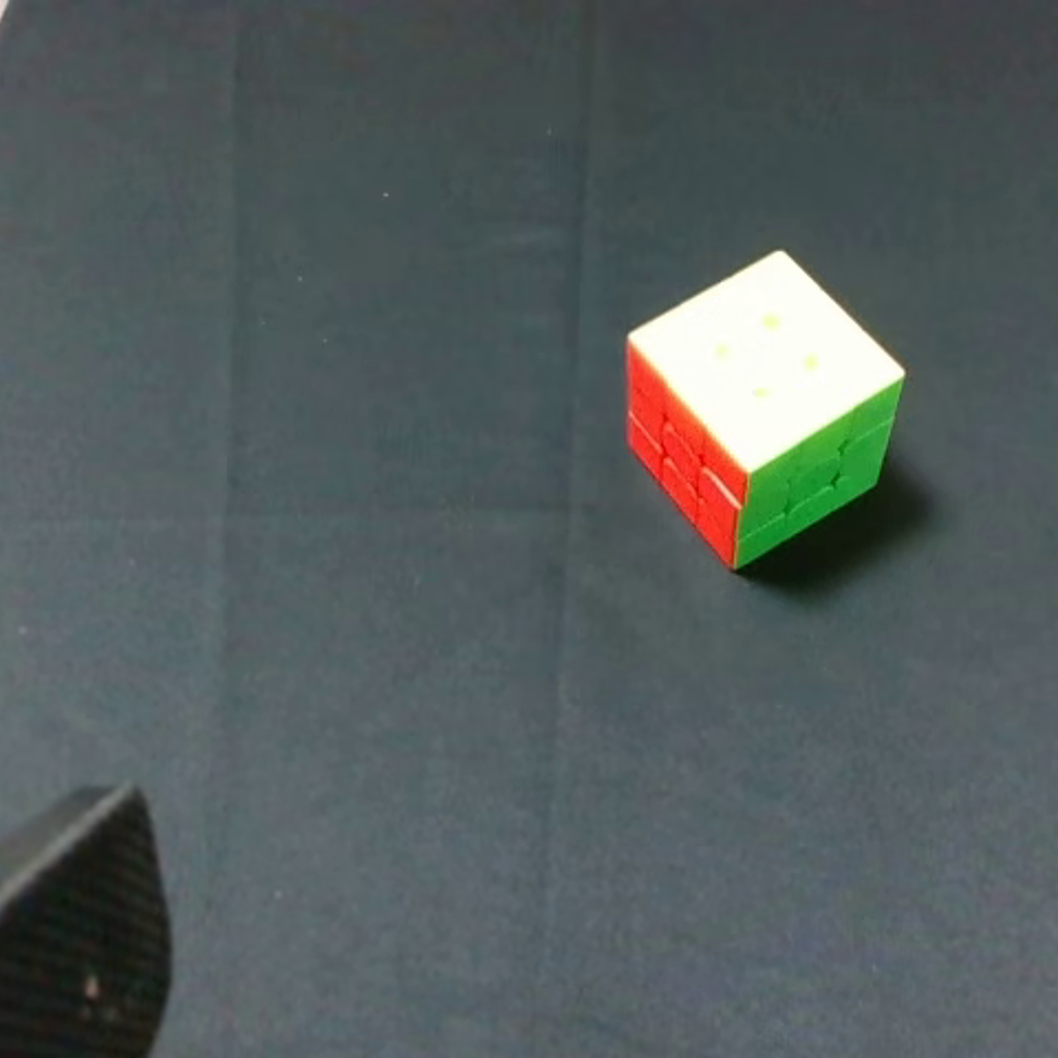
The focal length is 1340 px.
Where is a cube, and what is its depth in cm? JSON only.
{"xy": [763, 411], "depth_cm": 36.1}
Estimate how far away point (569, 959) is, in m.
0.338
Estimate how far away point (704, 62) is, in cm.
50.5
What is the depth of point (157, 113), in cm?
48.9
